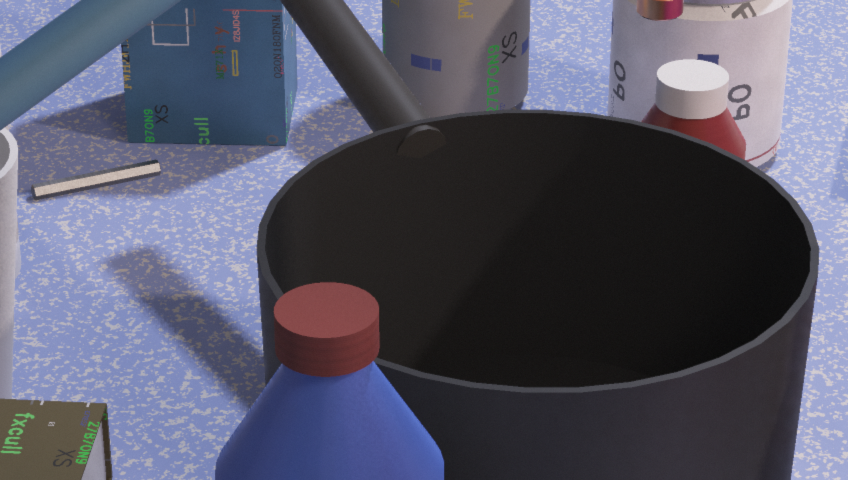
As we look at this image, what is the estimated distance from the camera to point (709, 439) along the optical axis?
2.552ft

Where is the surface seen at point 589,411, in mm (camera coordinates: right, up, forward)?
(53, -55, 753)

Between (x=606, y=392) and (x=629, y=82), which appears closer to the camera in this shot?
(x=606, y=392)

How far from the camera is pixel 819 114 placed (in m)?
1.17

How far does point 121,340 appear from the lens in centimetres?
98.7

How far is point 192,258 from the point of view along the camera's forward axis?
3.431 ft

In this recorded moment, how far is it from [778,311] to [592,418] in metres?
0.15

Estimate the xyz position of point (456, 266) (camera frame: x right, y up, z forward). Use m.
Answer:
(0.013, -0.011, 0.946)

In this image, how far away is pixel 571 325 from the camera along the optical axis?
96.1 centimetres

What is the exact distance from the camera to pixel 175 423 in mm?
934

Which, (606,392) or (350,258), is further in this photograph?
(350,258)

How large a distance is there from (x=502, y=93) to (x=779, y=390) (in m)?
0.38

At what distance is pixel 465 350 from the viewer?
96.7cm

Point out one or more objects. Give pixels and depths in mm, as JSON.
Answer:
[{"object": "pot", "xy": [554, 281], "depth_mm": 953}]

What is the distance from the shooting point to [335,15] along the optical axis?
96.3cm

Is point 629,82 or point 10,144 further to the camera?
point 629,82

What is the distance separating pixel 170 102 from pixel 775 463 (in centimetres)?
42.0

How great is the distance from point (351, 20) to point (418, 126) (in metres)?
0.07
